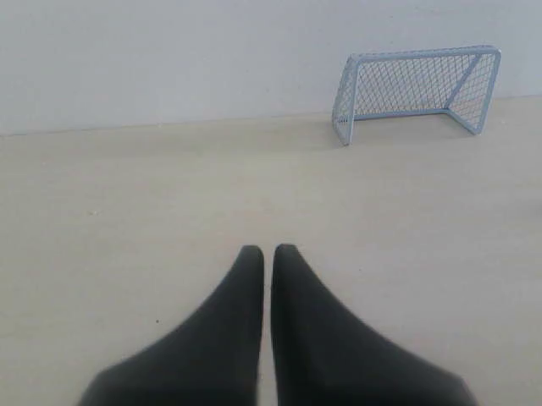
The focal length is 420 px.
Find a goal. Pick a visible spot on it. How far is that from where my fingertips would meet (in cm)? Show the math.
Where the fingertips would meet: pixel (275, 295), depth ≈ 12.0 cm
Goal: pixel (417, 91), depth ≈ 66.8 cm
Forward = object depth − fingertip depth = 66.8 − 12.0 = 54.8 cm
Right of the fingertips ≈ 23.4 cm
Down from the fingertips ≈ -17.9 cm
Total distance = √(forward² + right² + down²) = √(54.8² + 23.4² + (-17.9)²) = 62.2 cm
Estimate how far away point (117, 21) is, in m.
0.610
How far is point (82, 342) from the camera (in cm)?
34.0
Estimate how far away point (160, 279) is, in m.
0.396
